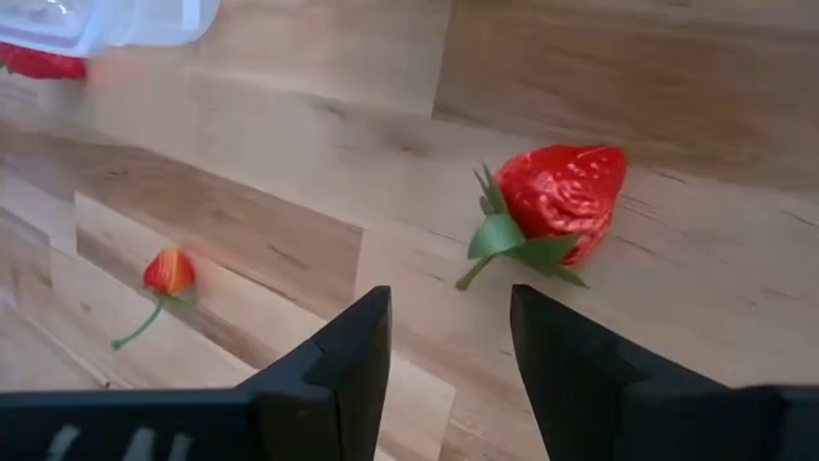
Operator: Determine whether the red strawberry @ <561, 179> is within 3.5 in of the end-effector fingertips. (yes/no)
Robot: yes
